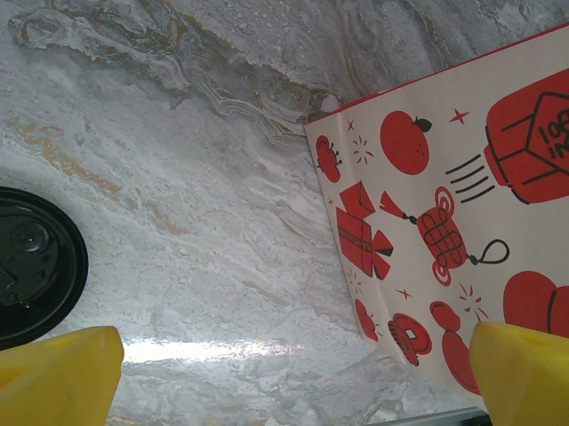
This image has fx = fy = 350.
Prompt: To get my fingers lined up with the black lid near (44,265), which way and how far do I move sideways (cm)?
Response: left by 15.1 centimetres

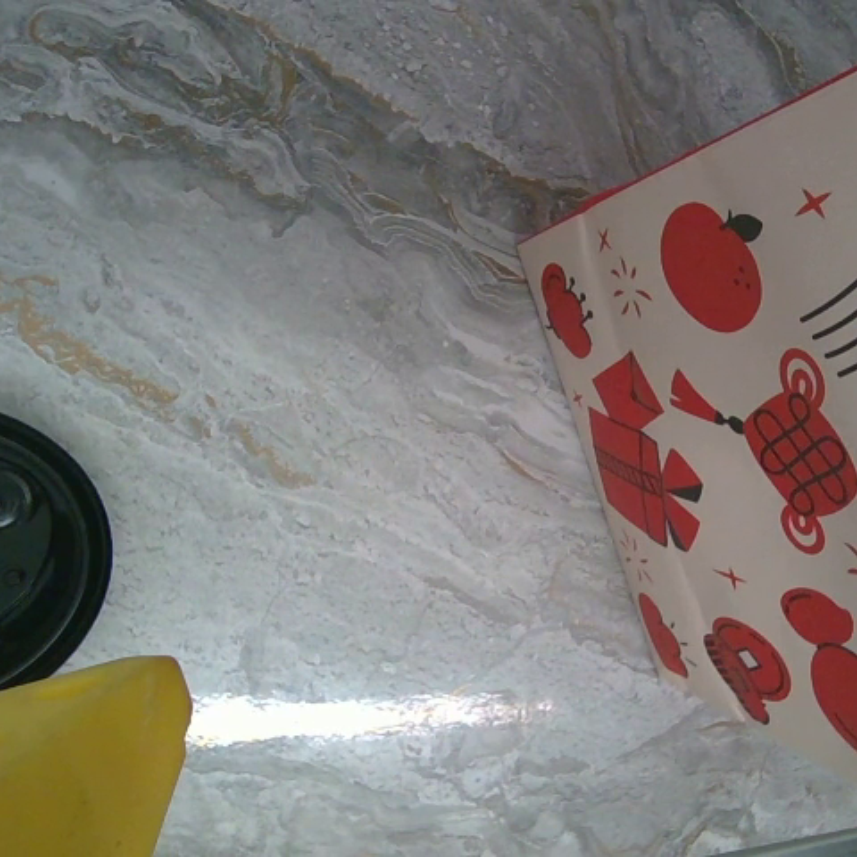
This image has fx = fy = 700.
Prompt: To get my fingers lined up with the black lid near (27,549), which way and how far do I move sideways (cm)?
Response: left by 15.3 centimetres

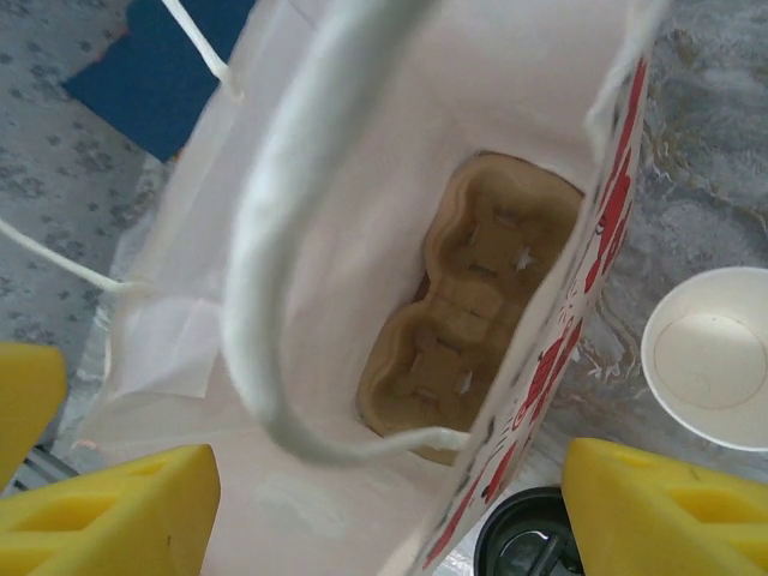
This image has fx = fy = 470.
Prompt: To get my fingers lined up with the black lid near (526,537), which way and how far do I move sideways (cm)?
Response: right by 7.1 centimetres

